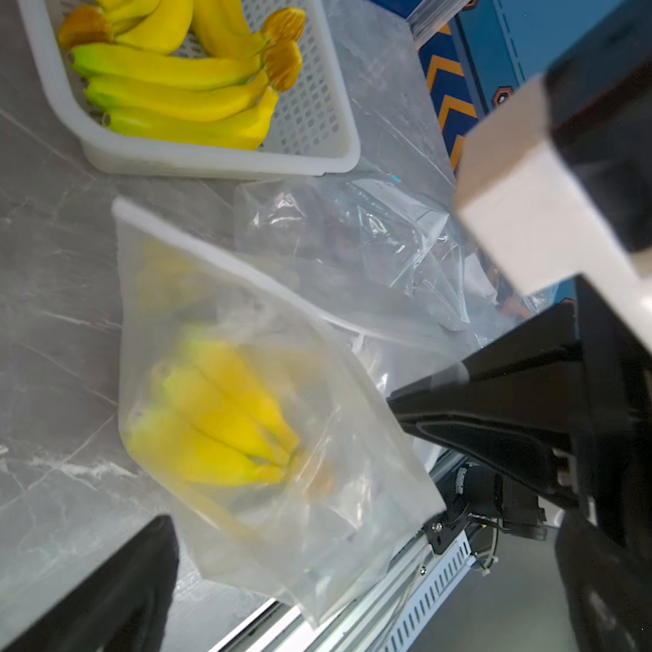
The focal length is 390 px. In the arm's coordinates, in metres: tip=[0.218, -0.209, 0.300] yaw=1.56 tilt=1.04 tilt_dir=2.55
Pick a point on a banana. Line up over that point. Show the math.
Banana: pixel (110, 92)
Where the gripper would land: (111, 484)
Offset right in the image ~ -0.061 m
Offset up in the image ~ 0.265 m
Image right, in the arm's axes = (cos(yaw), sin(yaw)) = (cos(1.56), sin(1.56)) = (0.011, 1.000)
Image up, in the arm's axes = (-sin(yaw), cos(yaw)) = (-1.000, 0.011)
Move = offset right * image right + offset up * image up = -0.061 * (0.011, 1.000) + 0.265 * (-1.000, 0.011) = (-0.266, -0.058) m
New position = tip + move = (0.218, -0.209) + (-0.266, -0.058) = (-0.048, -0.267) m
Distance to move = sqrt((-0.266)**2 + (-0.058)**2) = 0.272 m
Lined up before moving (within 0.02 m)? 0.272 >= 0.02, so no
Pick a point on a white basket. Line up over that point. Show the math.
White basket: pixel (310, 143)
Where the gripper would land: (111, 484)
Offset right in the image ~ 0.122 m
Offset up in the image ~ 0.332 m
Image right, in the arm's axes = (cos(yaw), sin(yaw)) = (cos(1.56), sin(1.56)) = (0.011, 1.000)
Image up, in the arm's axes = (-sin(yaw), cos(yaw)) = (-1.000, 0.011)
Move = offset right * image right + offset up * image up = 0.122 * (0.011, 1.000) + 0.332 * (-1.000, 0.011) = (-0.331, 0.126) m
New position = tip + move = (0.218, -0.209) + (-0.331, 0.126) = (-0.113, -0.083) m
Distance to move = sqrt((-0.331)**2 + 0.126**2) = 0.354 m
Lined up before moving (within 0.02 m)? 0.354 >= 0.02, so no
